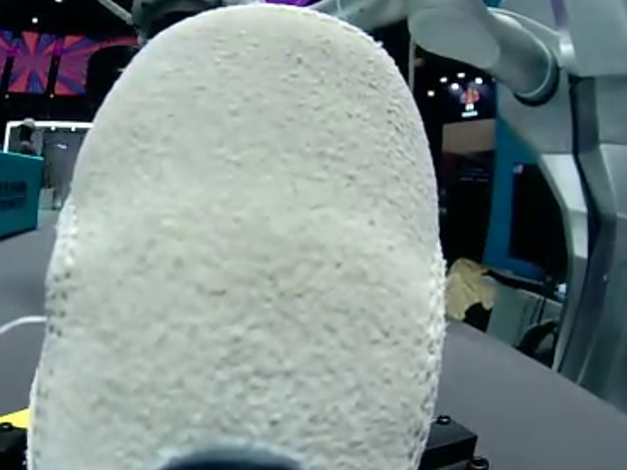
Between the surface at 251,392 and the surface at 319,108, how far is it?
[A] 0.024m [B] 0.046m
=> B
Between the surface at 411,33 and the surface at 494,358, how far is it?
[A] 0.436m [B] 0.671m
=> A
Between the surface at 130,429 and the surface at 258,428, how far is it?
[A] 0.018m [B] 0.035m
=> A
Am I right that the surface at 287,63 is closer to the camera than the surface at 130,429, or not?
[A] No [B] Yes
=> A
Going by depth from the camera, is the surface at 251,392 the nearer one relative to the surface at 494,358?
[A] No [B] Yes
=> B
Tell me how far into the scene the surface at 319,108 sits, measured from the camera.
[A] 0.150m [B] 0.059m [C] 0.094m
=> B
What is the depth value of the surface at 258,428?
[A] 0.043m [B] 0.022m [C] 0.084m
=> A
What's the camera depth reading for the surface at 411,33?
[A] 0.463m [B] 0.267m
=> A
